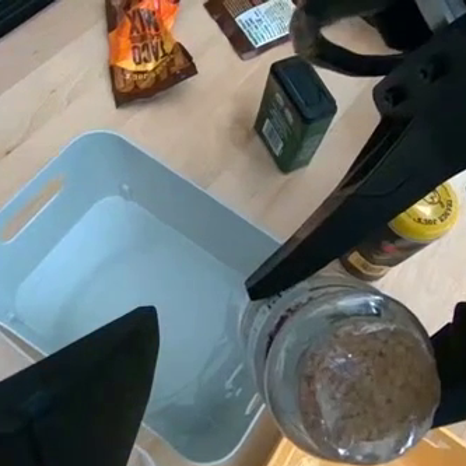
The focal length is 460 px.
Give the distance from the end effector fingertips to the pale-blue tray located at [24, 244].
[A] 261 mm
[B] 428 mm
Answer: A
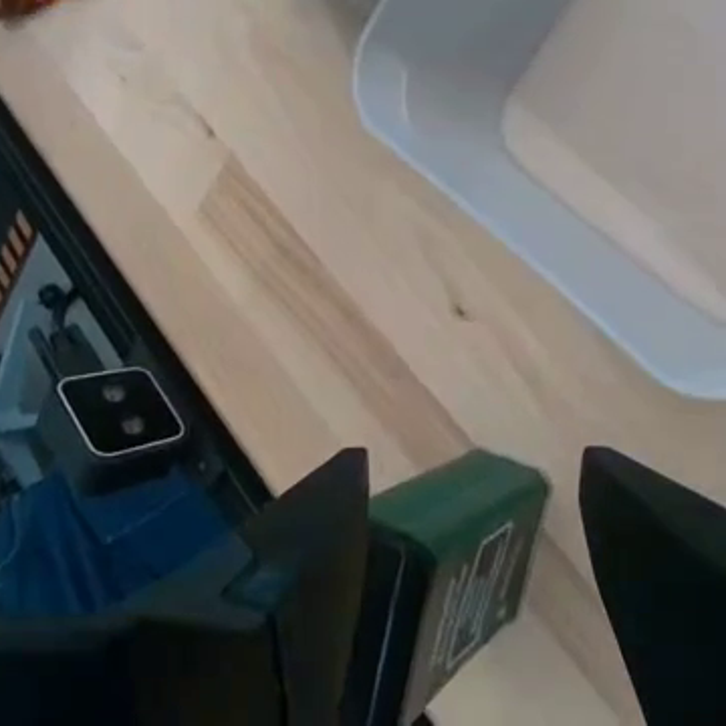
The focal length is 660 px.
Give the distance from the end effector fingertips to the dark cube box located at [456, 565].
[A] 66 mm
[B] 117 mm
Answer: A
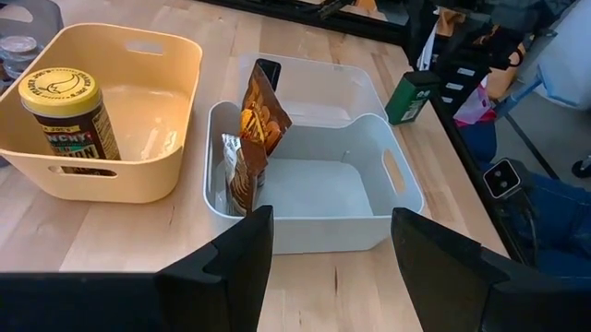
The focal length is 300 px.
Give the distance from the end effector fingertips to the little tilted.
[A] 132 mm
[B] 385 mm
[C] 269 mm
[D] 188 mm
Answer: B
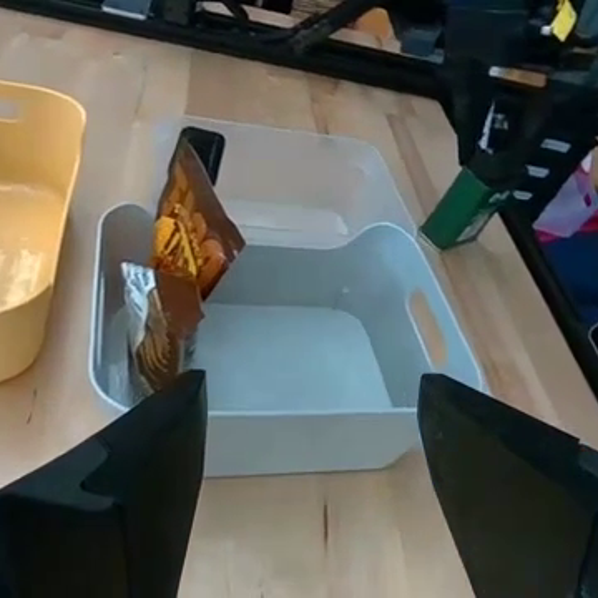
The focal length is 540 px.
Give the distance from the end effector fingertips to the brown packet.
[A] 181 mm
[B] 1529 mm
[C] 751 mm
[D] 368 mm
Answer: A
